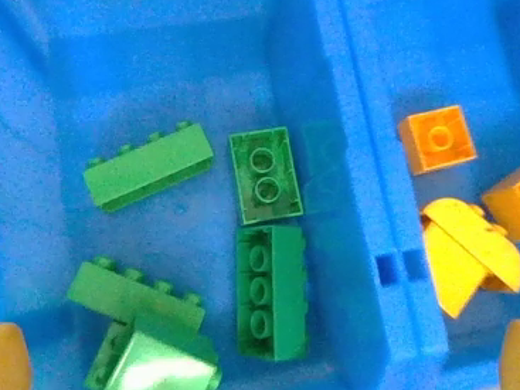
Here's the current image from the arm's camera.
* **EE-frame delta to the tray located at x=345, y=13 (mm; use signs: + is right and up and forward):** [34, 21, 156]
